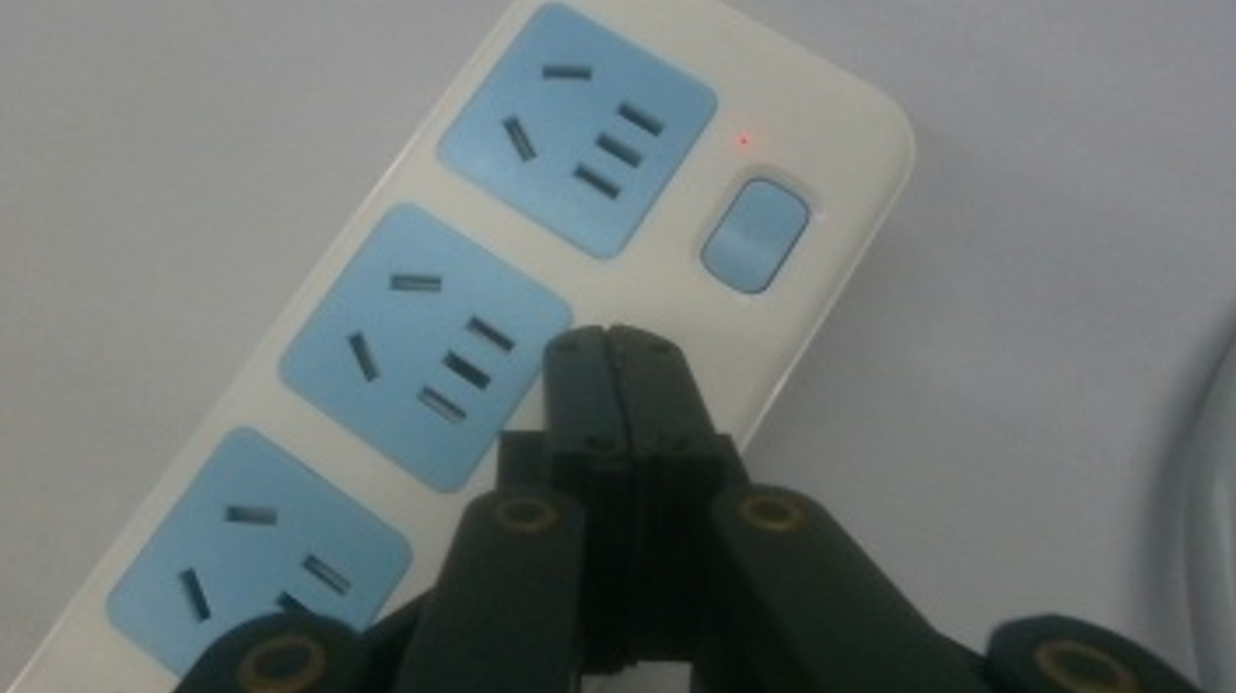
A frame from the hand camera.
On the screen, to get to the strip, which vertical direction does the blue switch need to take?
down

Going by the photo, to move the strip to where the blue switch is, would you go right or left?
right

To bring the strip to the small red light, should the robot move it toward the left or the right side of the image?
right

Looking from the small red light in the image, is the strip up or down?
down

